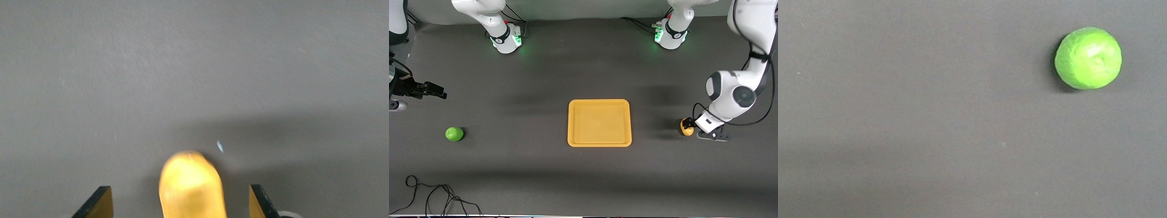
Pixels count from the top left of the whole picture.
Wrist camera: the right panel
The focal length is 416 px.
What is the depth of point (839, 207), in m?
0.60
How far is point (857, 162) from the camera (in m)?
0.58
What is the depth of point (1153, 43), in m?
0.53
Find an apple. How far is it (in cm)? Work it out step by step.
Position in the image: (1089, 58)
Edges: (1053, 58), (1122, 58)
Size in the image = 1122 - 1053 = 69 px
True size ≈ 7.7 cm
Depth = focal length · true size / size in the image = 416 · 7.7 / 69 = 46.4 cm
